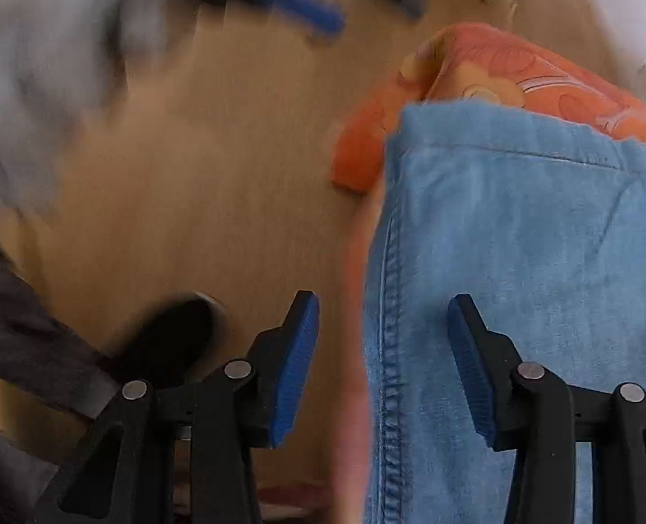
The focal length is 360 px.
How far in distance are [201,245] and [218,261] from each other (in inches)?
1.32

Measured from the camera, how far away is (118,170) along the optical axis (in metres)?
0.507

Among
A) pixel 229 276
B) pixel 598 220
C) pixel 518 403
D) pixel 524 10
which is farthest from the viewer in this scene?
pixel 524 10

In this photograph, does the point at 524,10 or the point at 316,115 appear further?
the point at 524,10

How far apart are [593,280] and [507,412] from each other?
3.45 inches

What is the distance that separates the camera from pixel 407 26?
0.562 m

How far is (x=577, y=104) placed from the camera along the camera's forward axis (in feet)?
0.465

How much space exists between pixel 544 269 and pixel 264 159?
42.5 centimetres

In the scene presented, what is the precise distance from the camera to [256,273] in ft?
1.463

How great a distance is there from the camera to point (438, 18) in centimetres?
58.0

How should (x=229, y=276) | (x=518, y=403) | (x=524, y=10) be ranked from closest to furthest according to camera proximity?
(x=518, y=403)
(x=229, y=276)
(x=524, y=10)

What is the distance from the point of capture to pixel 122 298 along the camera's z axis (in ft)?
1.500

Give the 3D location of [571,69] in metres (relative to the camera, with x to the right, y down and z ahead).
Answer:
(0.142, -0.109, 0.150)

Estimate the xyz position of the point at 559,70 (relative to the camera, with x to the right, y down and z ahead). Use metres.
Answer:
(0.128, -0.104, 0.147)

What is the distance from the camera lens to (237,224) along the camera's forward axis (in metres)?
0.460

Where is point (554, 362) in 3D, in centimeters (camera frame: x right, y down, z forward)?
(8.0, 3.9, 10.7)

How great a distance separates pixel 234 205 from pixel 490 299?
1.318 feet

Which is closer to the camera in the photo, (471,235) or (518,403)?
(518,403)

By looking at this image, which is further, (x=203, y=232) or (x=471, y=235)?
(x=203, y=232)

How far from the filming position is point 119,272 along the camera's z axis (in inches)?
18.37

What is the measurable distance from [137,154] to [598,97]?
1.952 feet

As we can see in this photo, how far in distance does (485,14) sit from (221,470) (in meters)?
0.862

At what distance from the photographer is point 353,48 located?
0.537 m
